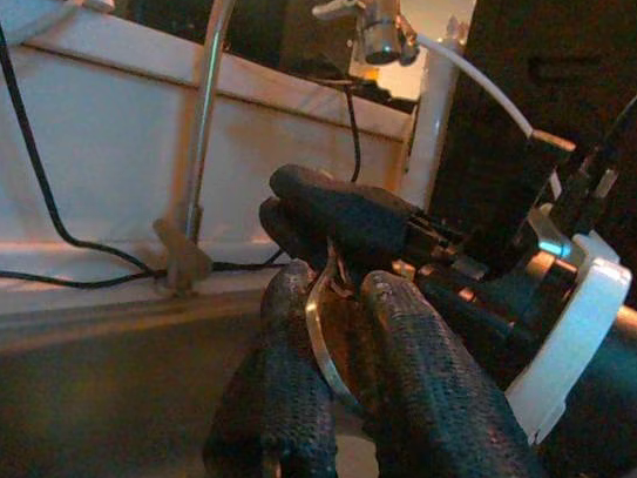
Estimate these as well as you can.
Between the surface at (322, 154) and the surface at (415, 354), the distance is 547 millimeters.
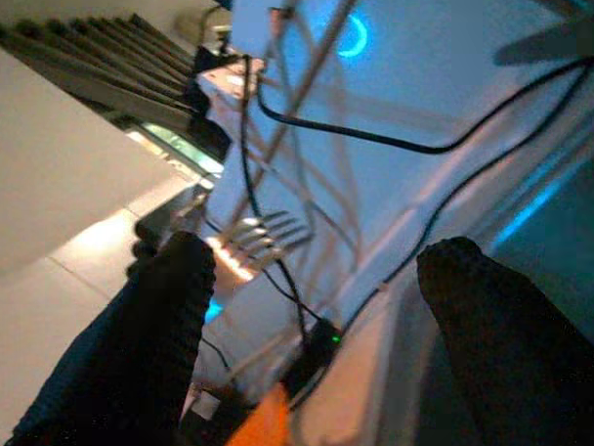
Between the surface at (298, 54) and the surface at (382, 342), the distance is 273 millimeters.
